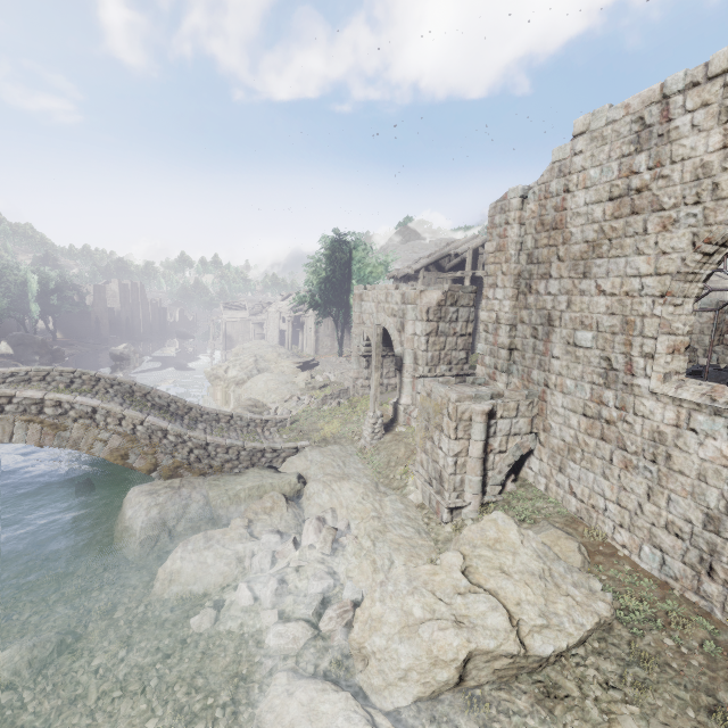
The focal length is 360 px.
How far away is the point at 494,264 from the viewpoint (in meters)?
11.3

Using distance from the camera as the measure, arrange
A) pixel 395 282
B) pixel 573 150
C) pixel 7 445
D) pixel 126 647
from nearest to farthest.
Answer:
pixel 126 647 < pixel 573 150 < pixel 7 445 < pixel 395 282

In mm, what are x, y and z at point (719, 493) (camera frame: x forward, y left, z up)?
(6434, -6283, -2282)

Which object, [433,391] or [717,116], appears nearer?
[717,116]

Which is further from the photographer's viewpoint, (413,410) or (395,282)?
(395,282)

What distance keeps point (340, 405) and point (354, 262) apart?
69.2 feet

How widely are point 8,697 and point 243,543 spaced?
5.03 m

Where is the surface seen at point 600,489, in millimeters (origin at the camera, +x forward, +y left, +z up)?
(8531, -5532, -2946)

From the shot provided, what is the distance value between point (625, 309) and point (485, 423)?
13.4 feet

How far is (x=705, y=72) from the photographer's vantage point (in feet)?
21.2

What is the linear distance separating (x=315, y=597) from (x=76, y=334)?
79149mm

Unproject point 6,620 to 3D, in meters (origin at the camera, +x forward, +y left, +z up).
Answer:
(8.98, 8.82, -6.33)

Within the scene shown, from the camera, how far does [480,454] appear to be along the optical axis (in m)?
9.70

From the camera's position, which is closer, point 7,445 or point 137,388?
point 137,388

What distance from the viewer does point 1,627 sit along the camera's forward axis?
8.79m

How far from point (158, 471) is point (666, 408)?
49.4 ft

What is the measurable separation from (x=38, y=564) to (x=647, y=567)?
16038 mm

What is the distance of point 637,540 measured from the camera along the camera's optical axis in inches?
303

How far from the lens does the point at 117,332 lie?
78.1 metres

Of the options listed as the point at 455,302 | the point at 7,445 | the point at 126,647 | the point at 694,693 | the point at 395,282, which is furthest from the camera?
the point at 395,282

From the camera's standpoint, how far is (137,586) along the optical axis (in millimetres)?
9812

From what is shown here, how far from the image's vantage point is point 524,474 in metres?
10.8

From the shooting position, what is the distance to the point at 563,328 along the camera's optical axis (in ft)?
30.8
